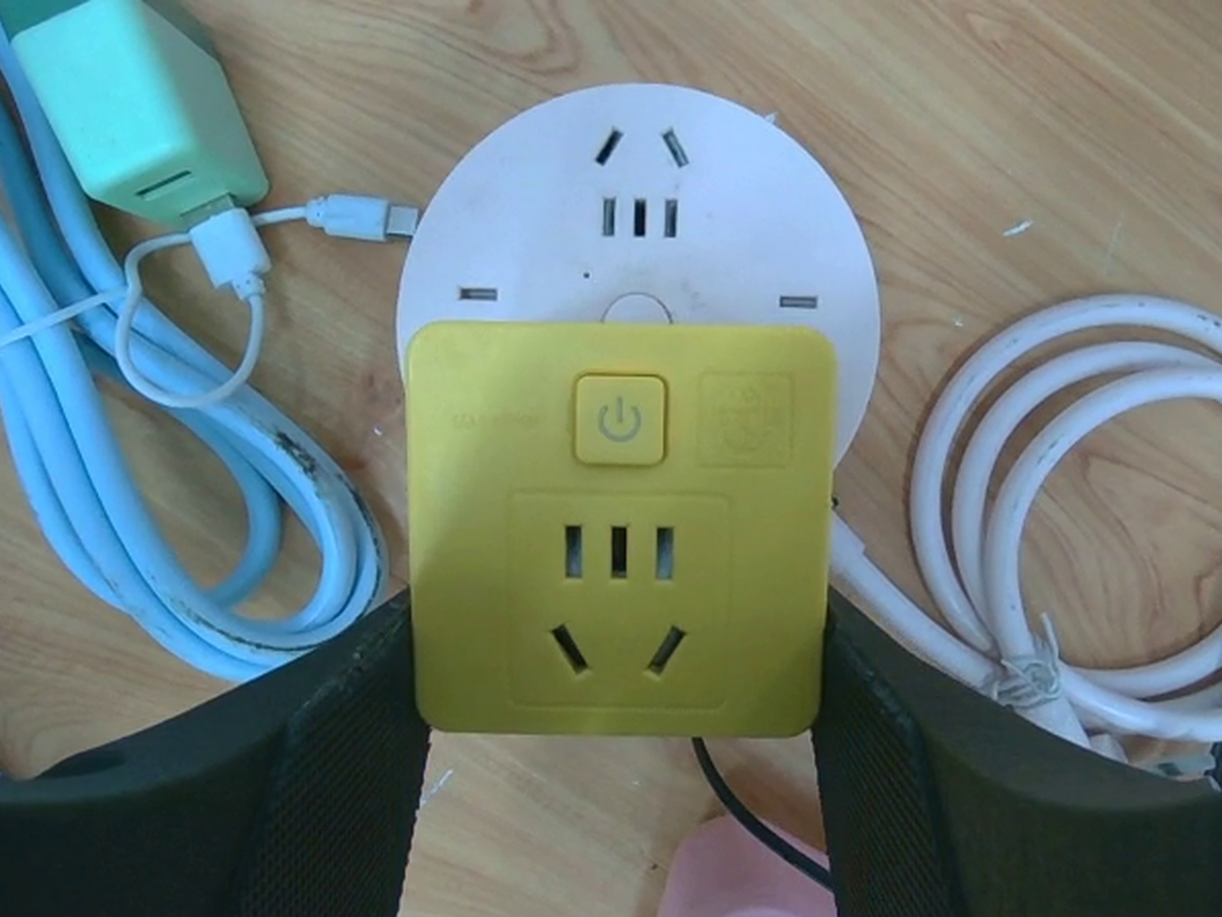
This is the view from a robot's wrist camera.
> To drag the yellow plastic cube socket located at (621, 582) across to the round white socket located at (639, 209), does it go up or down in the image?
up
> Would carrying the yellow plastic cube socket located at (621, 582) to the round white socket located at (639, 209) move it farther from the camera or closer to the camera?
farther
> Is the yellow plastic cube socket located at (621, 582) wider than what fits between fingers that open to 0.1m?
no
